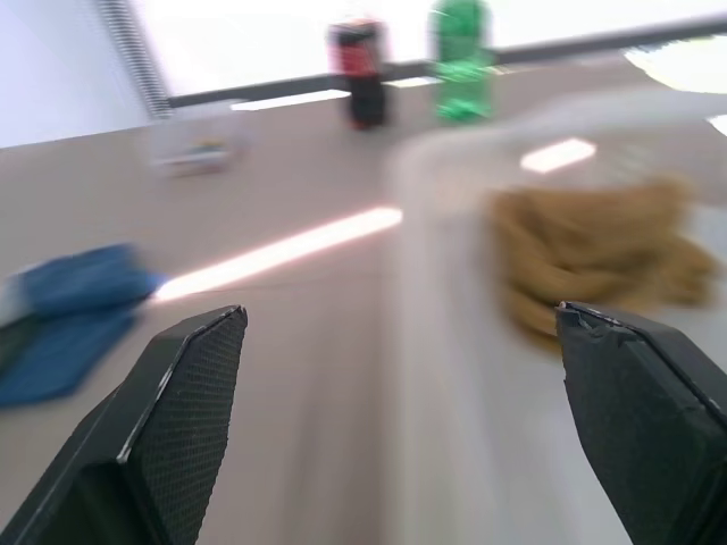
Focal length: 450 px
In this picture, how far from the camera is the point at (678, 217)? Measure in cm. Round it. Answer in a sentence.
The point at (678, 217) appears at a camera distance of 26cm.

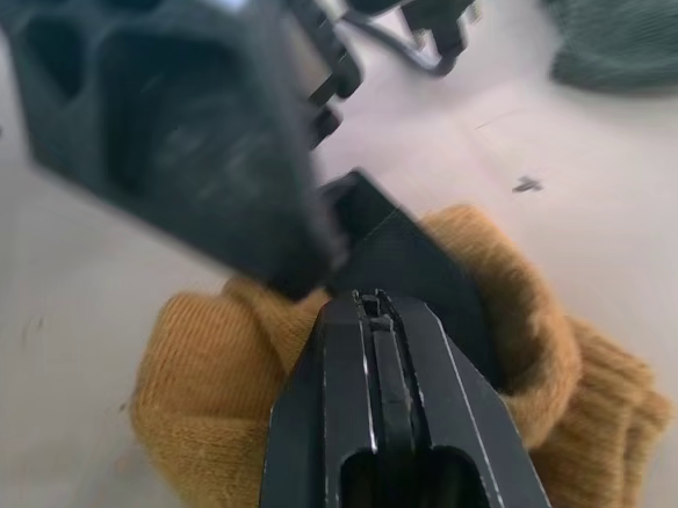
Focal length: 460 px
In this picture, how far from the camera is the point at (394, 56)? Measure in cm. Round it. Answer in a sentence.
The point at (394, 56) appears at a camera distance of 20cm.

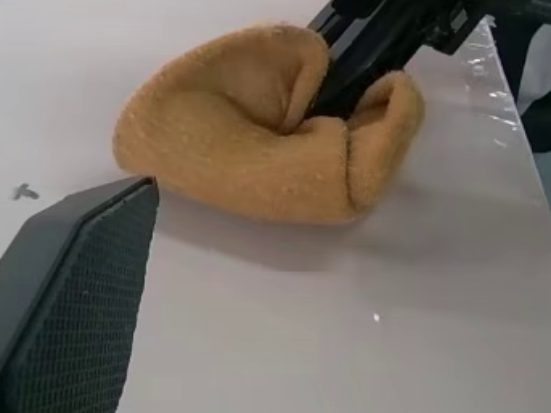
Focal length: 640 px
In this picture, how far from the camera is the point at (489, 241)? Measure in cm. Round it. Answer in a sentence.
The point at (489, 241) appears at a camera distance of 21cm.

